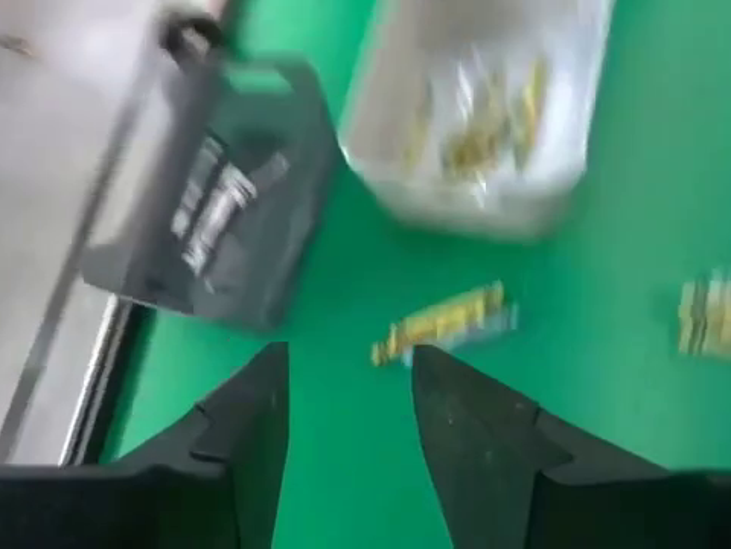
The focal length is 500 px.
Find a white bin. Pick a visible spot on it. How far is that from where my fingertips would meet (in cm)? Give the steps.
Where the fingertips would meet: pixel (353, 365), depth ≈ 11.0 cm
White bin: pixel (422, 28), depth ≈ 38.7 cm
Ahead = object depth - fingertip depth = 38.7 - 11.0 = 27.7 cm
Right of the fingertips ≈ 8.1 cm
Down from the fingertips ≈ -21.7 cm
Total distance = sqrt(ahead^2 + right^2 + down^2) = sqrt(27.7^2 + 8.1^2 + (-21.7)^2) = 36.1 cm
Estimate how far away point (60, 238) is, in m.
1.720
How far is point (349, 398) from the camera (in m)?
0.332
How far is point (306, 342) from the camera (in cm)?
35.7
